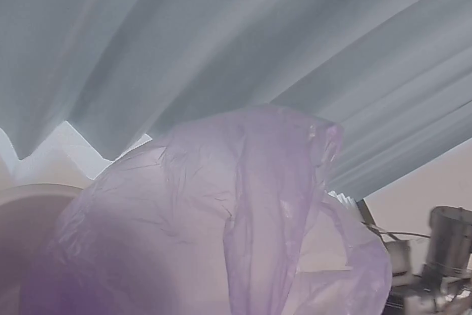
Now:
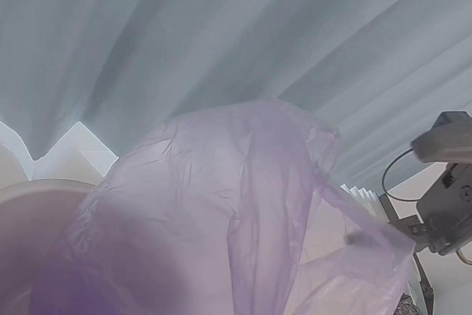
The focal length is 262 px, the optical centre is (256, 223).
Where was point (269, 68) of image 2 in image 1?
[257, 77]
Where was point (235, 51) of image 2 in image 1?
[225, 59]
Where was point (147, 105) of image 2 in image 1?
[136, 109]
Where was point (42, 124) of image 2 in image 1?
[30, 123]
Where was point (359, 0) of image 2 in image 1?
[349, 17]
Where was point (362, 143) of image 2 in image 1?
[343, 152]
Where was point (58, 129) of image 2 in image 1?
[46, 128]
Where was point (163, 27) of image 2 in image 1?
[157, 32]
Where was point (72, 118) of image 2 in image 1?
[60, 117]
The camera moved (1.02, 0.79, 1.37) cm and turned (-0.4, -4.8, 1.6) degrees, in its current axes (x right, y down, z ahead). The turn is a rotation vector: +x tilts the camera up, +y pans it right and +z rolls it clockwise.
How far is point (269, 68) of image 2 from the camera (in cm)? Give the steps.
Same point in image 1: (257, 77)
Lens distortion: too large to triangulate
Depth by eye ≈ 47.4 cm
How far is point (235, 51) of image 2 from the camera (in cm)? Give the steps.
Same point in image 1: (225, 59)
Lens distortion: too large to triangulate
Depth by eye ≈ 46.3 cm
